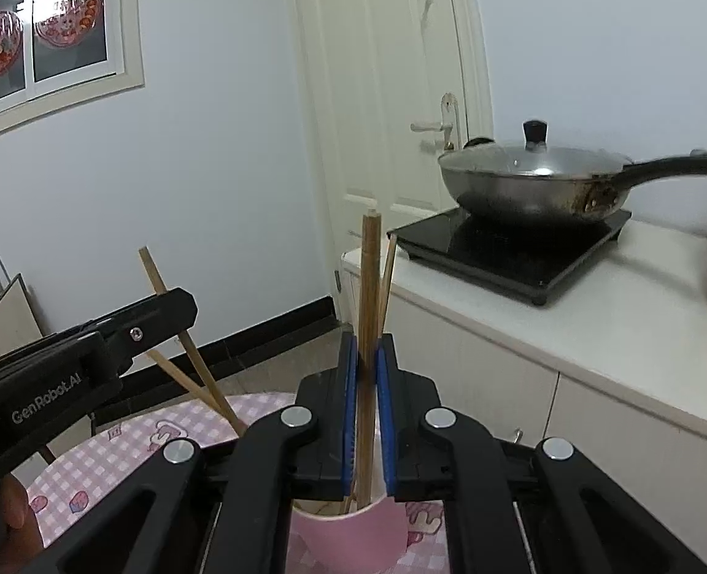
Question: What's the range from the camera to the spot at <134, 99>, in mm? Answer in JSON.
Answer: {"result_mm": 1160}

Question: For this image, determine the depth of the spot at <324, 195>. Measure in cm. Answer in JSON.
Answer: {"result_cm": 164.7}

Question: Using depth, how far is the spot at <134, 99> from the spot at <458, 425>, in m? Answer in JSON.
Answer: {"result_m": 1.577}

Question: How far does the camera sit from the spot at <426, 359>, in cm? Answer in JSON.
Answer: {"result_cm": 51.5}

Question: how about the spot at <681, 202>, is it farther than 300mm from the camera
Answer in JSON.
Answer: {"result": true}

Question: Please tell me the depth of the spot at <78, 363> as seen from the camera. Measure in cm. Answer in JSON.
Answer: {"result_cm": 8.2}

